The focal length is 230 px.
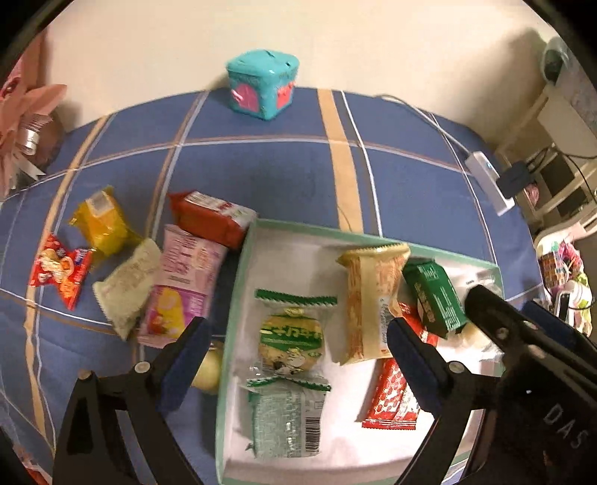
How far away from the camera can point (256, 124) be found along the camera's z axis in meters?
0.269

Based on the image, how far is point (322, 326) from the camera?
0.184 metres

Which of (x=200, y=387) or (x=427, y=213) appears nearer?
(x=200, y=387)

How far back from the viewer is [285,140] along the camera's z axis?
0.856ft

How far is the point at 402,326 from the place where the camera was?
0.093 metres

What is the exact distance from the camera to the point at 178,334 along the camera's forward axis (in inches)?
5.81

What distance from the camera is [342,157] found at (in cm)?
25.8

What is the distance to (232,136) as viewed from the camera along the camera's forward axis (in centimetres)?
25.6

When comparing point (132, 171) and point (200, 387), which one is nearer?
point (200, 387)

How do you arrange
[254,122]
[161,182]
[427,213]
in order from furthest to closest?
1. [254,122]
2. [427,213]
3. [161,182]

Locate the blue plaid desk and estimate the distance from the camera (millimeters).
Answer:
[280, 175], 238 millimeters

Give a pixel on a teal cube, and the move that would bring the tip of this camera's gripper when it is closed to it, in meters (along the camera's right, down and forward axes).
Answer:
[263,88], offset (-0.041, -0.241, 0.094)

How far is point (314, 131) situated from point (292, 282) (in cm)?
20.3

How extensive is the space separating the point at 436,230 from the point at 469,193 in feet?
0.425

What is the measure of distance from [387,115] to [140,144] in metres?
0.391

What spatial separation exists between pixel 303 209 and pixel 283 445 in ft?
0.696

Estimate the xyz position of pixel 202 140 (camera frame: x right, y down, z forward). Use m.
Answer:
(-0.122, -0.149, 0.250)

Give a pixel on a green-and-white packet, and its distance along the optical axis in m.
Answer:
(286,422), 0.134 m

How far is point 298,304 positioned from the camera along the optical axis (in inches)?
7.01

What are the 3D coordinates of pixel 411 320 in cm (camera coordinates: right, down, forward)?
(10.4, 5.9, 18.5)

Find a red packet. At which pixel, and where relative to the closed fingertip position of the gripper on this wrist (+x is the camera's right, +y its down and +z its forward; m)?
[213,216], offset (-0.067, -0.066, 0.042)

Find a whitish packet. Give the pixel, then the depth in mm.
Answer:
(129, 284), 166 mm

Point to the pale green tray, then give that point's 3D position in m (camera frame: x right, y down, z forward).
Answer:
(233, 299), at (-0.046, 0.031, 0.162)
